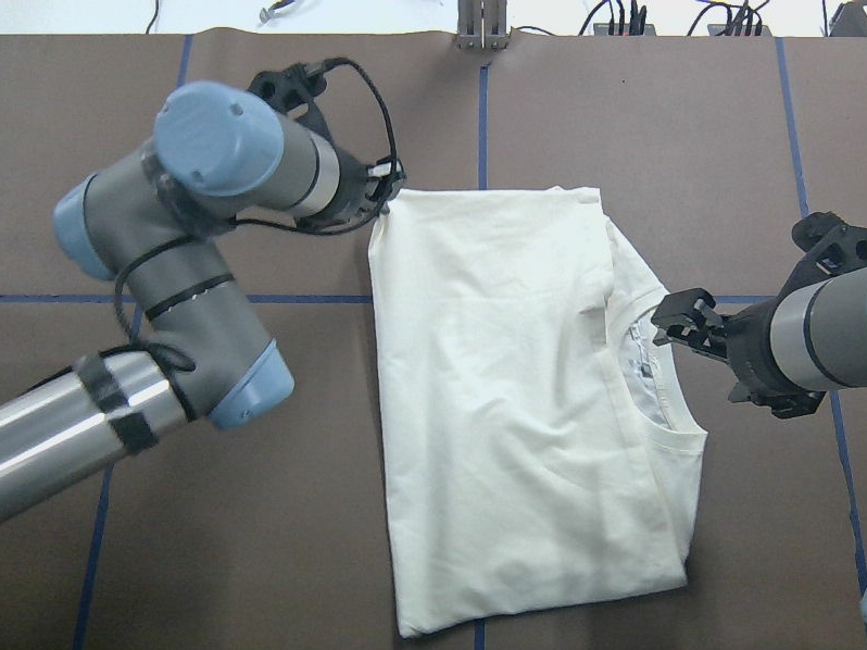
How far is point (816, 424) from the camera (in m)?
0.852
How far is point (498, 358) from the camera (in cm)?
86.1
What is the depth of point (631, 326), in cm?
88.2
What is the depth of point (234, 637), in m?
0.763
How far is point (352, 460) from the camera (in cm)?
82.7
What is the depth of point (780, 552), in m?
0.794
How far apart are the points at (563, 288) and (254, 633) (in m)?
0.504
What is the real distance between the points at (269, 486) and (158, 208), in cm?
35.3
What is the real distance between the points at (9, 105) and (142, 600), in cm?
67.8
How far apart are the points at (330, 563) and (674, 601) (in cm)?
35.7
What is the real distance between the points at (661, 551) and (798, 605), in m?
0.149
